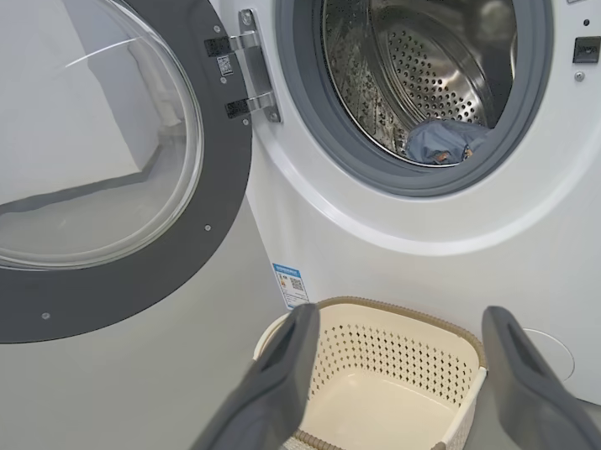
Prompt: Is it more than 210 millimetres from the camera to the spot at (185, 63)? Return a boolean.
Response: True

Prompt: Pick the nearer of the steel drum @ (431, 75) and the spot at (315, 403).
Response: The spot at (315, 403)

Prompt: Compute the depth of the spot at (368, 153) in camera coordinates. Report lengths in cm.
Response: 56.7 centimetres

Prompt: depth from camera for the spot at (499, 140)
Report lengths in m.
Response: 0.404 metres

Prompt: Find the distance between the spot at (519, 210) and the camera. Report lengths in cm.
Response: 42.3 centimetres

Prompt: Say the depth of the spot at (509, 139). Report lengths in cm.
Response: 39.8 centimetres

